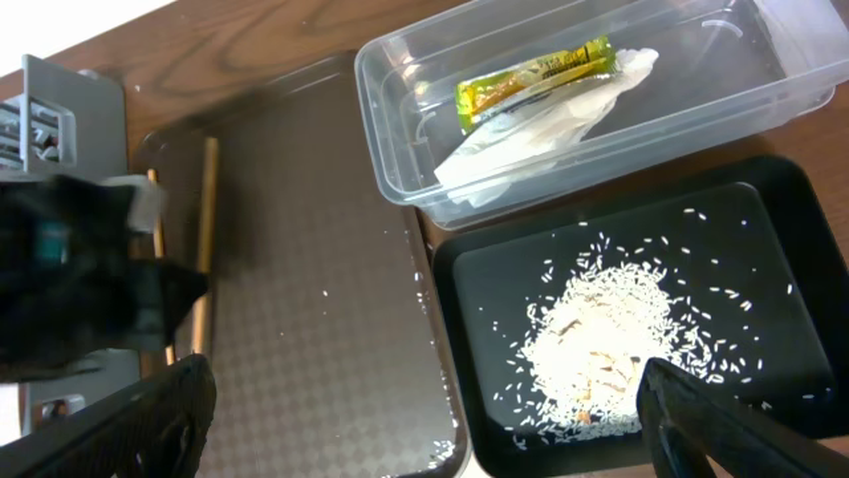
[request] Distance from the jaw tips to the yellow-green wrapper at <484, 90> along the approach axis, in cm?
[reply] 31.9 centimeters forward.
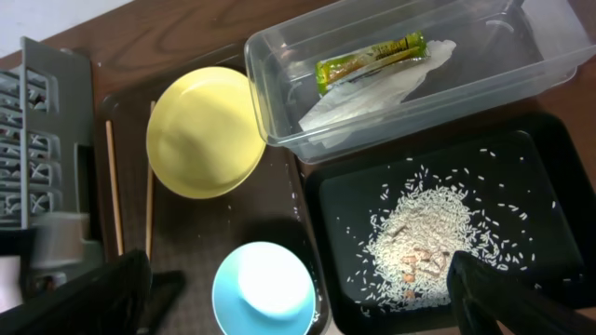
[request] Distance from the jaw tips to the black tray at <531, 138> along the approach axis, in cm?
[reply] 24.5 centimeters forward.
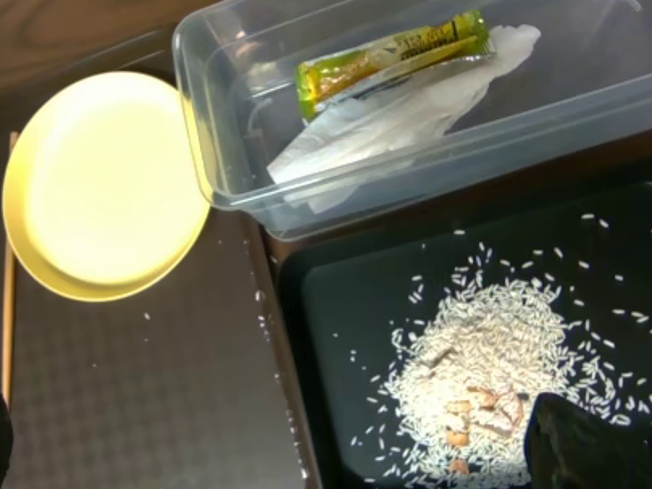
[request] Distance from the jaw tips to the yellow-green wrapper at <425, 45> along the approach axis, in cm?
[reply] 31.2 centimeters forward.
